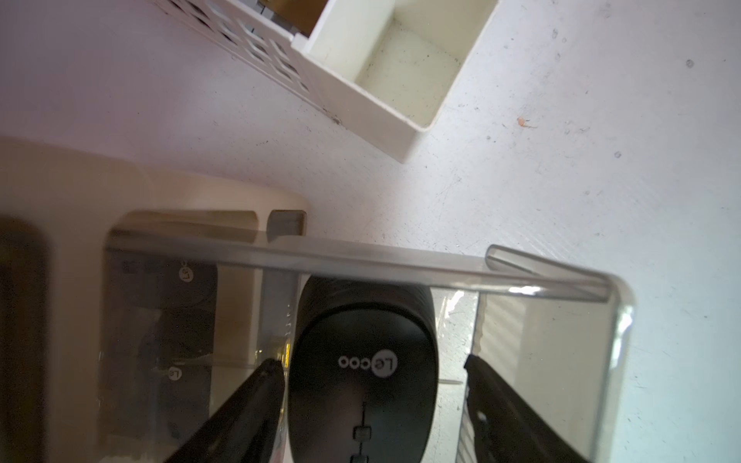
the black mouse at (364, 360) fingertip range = 0.009 m
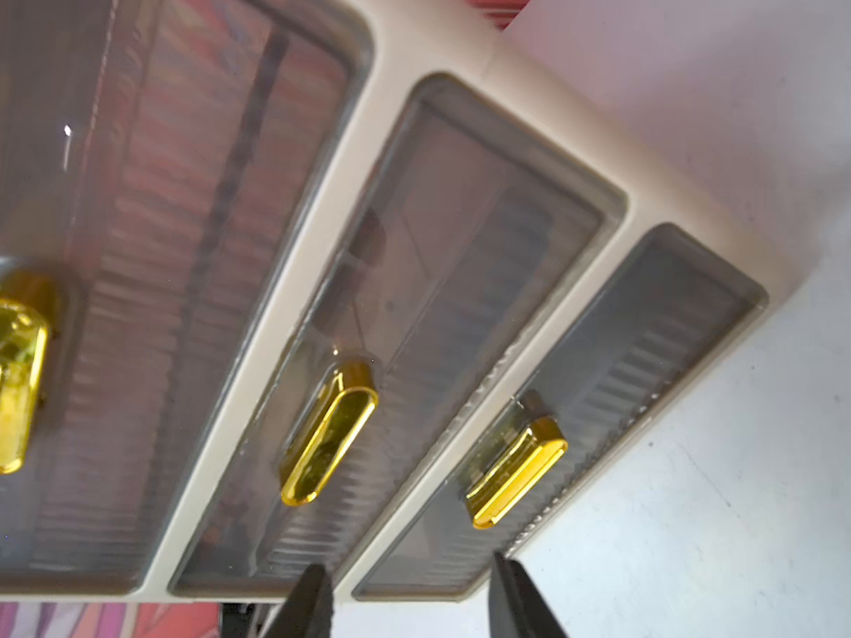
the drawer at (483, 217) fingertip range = 0.079 m
